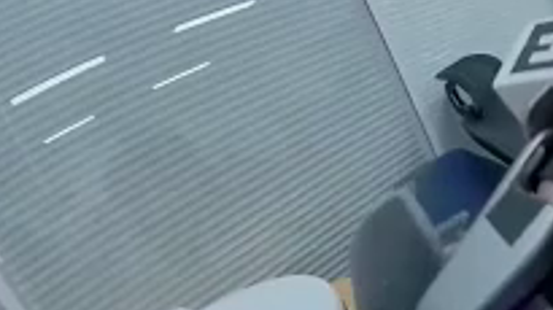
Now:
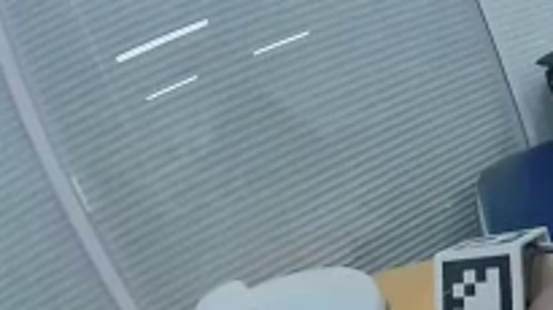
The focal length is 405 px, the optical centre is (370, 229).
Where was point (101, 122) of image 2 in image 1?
[3, 168]
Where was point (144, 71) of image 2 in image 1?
[44, 111]
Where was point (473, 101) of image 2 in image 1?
[377, 119]
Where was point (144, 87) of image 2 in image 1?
[45, 128]
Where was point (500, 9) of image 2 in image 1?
[396, 29]
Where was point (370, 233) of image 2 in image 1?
[288, 259]
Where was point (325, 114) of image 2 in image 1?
[234, 143]
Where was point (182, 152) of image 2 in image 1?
[90, 193]
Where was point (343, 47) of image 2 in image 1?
[247, 75]
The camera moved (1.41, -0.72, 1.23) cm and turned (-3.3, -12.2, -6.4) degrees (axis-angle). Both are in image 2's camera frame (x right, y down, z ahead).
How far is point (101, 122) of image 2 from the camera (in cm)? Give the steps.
In image 1: (3, 168)
Lens distortion: too large to triangulate
Estimated depth ≈ 73.1 cm
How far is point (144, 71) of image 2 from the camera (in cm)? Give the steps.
In image 1: (44, 111)
Lens distortion: too large to triangulate
Estimated depth ≈ 74.9 cm
